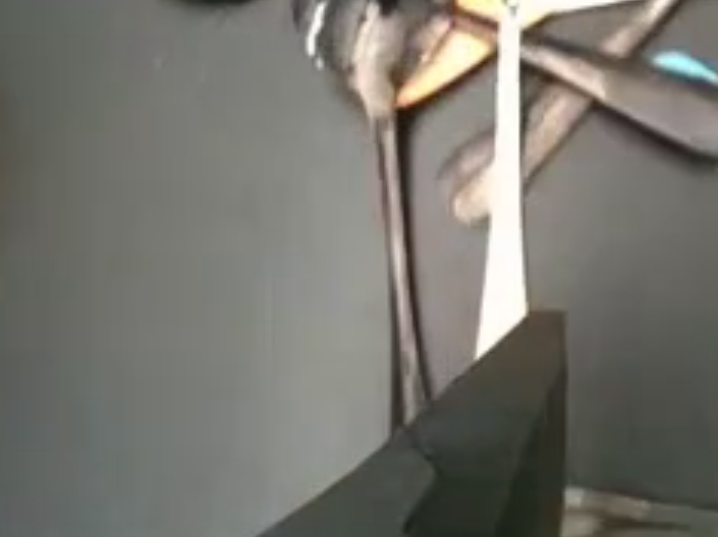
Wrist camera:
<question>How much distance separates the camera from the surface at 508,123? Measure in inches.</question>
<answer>8.5 inches</answer>
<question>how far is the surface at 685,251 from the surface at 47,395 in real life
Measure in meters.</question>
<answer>0.145 meters</answer>
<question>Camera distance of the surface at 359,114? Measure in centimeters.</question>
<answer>22.8 centimeters</answer>
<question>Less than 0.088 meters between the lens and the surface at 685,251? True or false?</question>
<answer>false</answer>
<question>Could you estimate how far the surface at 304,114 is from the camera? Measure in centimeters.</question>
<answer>23.2 centimeters</answer>
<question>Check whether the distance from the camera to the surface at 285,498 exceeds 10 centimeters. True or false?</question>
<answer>true</answer>
